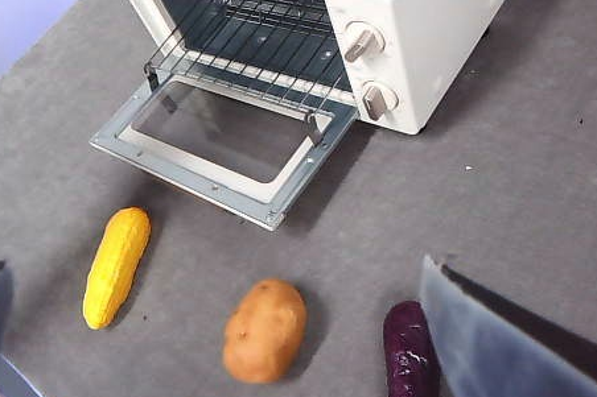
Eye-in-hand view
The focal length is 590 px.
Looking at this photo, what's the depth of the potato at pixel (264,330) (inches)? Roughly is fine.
The camera is 19 in from the potato at pixel (264,330).

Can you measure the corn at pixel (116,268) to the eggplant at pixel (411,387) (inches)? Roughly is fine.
Estimated: 12 in.

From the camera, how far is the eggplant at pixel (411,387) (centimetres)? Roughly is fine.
Around 44 cm.

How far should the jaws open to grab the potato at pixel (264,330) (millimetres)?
66 mm wide.

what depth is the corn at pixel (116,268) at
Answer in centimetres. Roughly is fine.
I'd estimate 61 cm.

